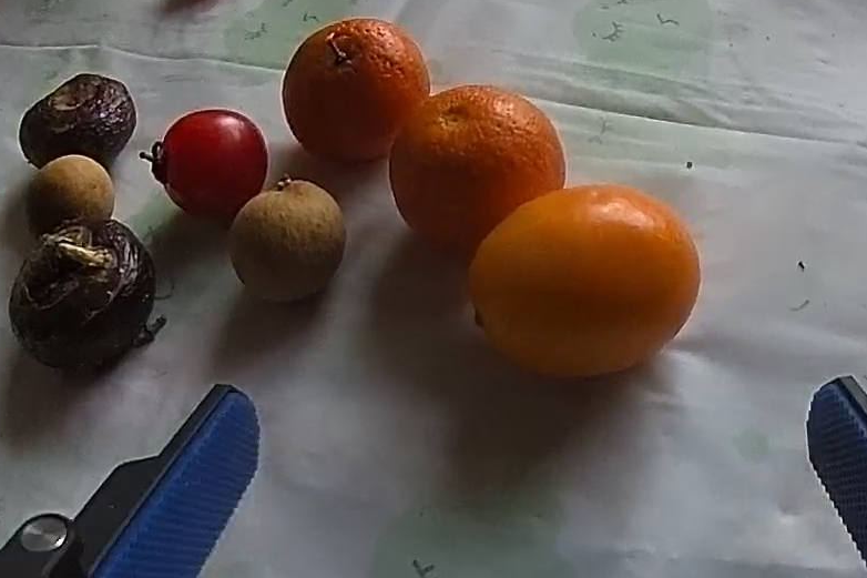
How broad is the smooth orange fruit at (583, 284)?
~1.7 inches
the depth at the smooth orange fruit at (583, 284)?
~4.6 inches
